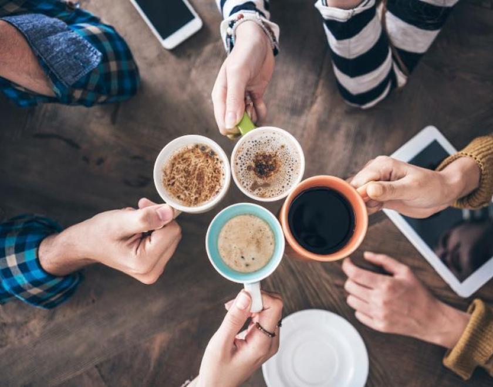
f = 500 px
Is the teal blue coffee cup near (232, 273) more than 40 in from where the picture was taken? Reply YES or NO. NO
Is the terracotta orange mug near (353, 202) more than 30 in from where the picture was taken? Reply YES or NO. NO
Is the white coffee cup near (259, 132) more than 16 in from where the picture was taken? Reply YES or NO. YES
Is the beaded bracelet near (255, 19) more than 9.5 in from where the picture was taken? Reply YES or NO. YES
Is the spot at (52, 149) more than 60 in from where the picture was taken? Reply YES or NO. NO
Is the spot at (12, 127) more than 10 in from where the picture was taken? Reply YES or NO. YES
